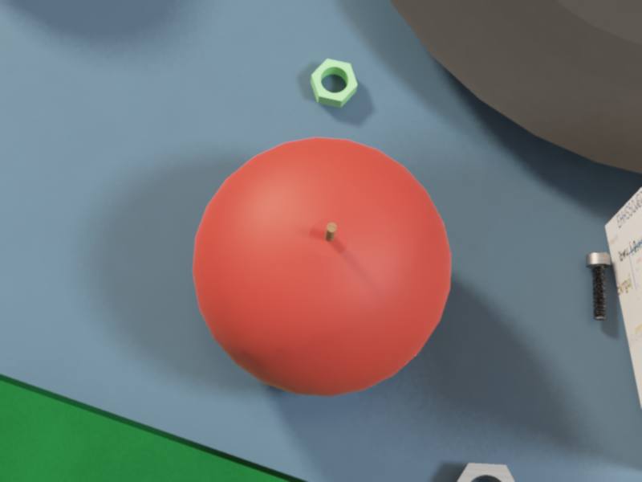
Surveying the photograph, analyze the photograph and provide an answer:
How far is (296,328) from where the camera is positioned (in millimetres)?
398

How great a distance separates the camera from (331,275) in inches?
15.56

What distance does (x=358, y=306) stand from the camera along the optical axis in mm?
397

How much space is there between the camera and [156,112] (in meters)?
0.47

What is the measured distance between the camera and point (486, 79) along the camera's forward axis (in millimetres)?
463

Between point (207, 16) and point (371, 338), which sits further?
point (207, 16)

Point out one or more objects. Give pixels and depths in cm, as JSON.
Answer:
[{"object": "nut", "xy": [336, 70], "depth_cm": 47.7}]

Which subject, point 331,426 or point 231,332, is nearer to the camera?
point 231,332

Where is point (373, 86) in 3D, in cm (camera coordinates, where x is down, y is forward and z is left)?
(-5.0, 48.1, -1.7)

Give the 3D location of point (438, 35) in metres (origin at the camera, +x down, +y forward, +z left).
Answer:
(-0.064, 0.465, -0.037)

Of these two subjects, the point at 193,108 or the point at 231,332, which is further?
the point at 193,108

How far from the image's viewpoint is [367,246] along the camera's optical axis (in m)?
0.40

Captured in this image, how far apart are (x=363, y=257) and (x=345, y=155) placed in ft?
0.10

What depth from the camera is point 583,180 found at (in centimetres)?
47.7

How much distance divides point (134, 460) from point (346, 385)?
0.227 ft

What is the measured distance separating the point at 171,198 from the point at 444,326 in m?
0.09

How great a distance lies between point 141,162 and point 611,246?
0.492ft

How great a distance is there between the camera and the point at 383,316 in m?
0.40
